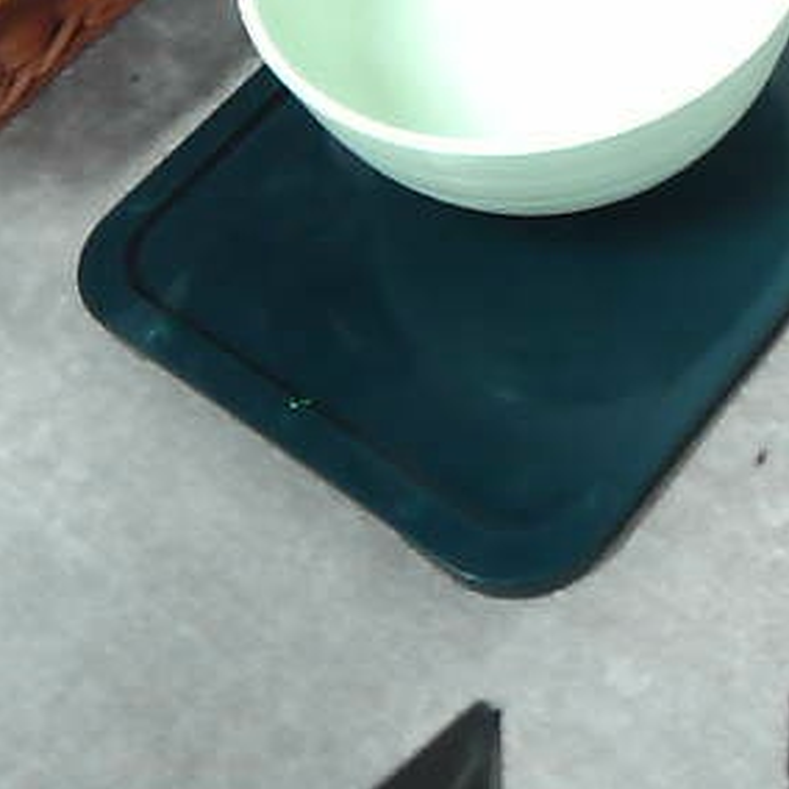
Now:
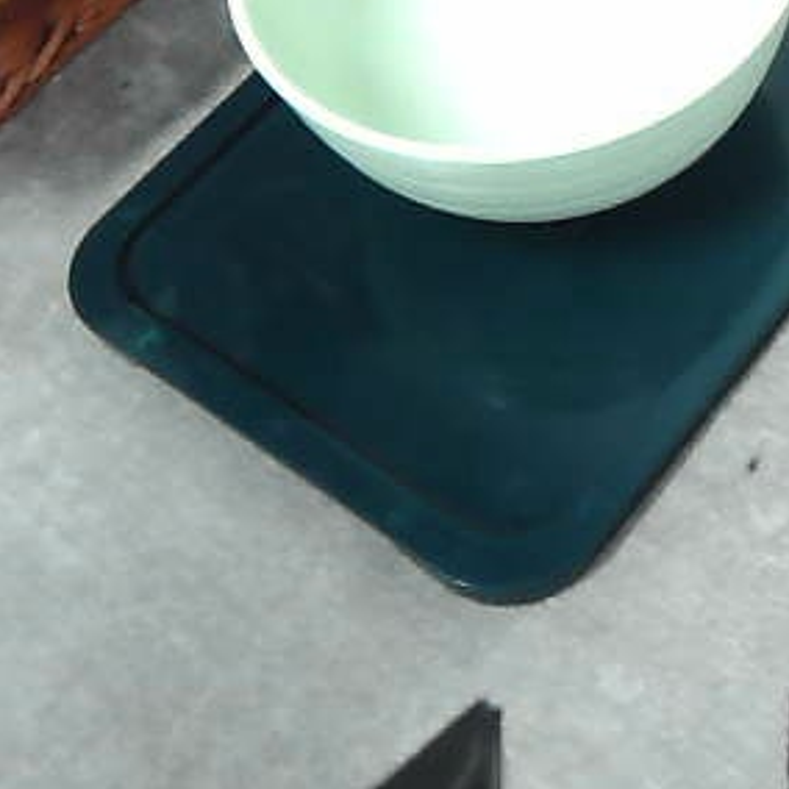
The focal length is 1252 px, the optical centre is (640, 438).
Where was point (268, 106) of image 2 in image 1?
[276, 100]
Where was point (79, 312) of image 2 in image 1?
[87, 305]
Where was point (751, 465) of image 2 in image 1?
[759, 458]
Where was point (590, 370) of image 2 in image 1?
[598, 364]
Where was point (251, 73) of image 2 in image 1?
[260, 67]
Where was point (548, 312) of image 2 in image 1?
[556, 305]
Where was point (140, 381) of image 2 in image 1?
[149, 375]
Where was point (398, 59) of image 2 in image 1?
[406, 53]
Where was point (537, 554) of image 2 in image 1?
[545, 547]
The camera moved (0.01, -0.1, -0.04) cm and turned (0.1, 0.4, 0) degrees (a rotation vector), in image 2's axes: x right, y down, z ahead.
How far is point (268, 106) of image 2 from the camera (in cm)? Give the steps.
Same point in image 1: (276, 100)
Lens distortion: small
Corrected for the turn = (276, 100) rotated by (-0.1, -0.4, 0) degrees = (267, 102)
Parallax in y = 102 - 106 = -4 px, too small to triangulate
Estimated depth ≈ 35.0 cm
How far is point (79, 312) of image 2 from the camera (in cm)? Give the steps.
Same point in image 1: (87, 305)
Lens distortion: small
Corrected for the turn = (87, 305) rotated by (-0.1, -0.4, 0) degrees = (77, 307)
Parallax in y = 307 - 312 = -5 px, too small to triangulate
Estimated depth ≈ 32.0 cm
